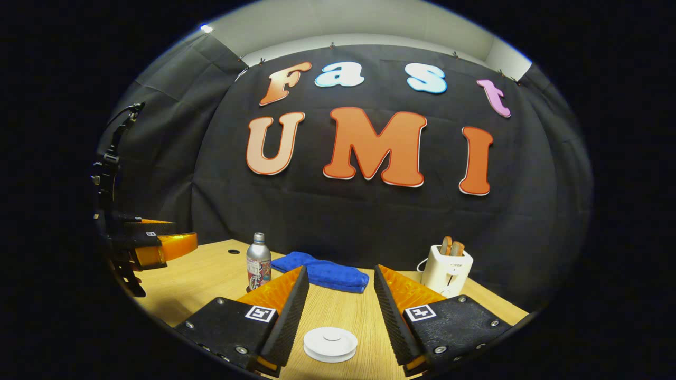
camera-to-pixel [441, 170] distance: 53.4 cm.
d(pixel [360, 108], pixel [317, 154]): 28.3 cm.
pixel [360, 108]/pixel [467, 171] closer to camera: Pixel [467, 171].
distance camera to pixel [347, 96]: 62.1 cm.
